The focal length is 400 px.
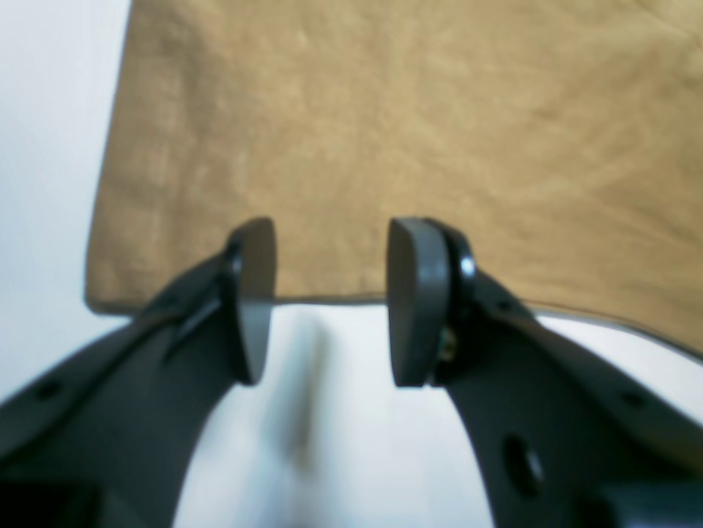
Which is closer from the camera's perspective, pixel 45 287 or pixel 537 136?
pixel 45 287

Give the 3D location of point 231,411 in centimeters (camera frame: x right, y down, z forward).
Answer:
(-4.5, 5.5, 14.6)

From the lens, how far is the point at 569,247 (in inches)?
8.08

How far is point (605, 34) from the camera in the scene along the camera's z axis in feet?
0.72

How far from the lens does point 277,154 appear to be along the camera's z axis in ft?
0.51

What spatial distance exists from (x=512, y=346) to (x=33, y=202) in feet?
0.49

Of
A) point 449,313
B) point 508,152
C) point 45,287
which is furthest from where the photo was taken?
point 508,152

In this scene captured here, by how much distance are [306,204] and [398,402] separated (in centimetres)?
9.1

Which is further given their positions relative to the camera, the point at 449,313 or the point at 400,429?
the point at 400,429

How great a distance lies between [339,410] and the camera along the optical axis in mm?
159

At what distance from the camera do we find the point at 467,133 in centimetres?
18.7

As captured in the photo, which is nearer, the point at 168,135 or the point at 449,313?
the point at 449,313

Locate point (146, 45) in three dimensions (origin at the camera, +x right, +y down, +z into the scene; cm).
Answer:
(-7.4, -7.9, 14.1)

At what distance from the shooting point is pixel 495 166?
192mm

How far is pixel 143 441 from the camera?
0.220 feet

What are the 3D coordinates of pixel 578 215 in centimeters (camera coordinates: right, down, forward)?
(11.7, -2.5, 20.9)

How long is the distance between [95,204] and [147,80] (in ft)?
0.16

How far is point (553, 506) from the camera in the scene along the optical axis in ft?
0.22

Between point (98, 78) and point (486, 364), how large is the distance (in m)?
0.15

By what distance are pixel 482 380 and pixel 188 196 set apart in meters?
0.12

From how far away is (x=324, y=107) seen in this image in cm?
16.3

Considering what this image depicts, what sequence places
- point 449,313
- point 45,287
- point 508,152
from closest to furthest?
point 449,313
point 45,287
point 508,152

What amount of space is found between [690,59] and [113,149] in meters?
0.32
